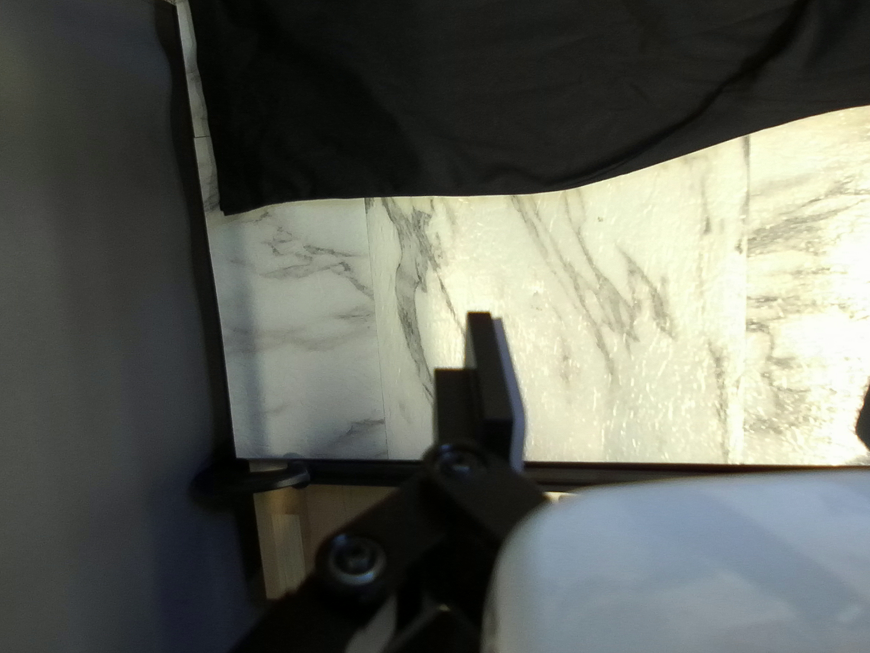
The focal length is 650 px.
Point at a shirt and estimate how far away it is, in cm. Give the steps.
Position in the image: (553, 92)
Opposite edges: (208, 107), (855, 107)
Span in the image = 855 − 208 = 647 px
True span ≈ 51.4 cm
Distance from the camera = focal length × true span ÷ span in the image = 650 × 51.4 ÷ 647 = 51.6 cm
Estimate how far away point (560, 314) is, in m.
0.551
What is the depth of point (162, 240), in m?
0.586
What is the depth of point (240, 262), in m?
0.607
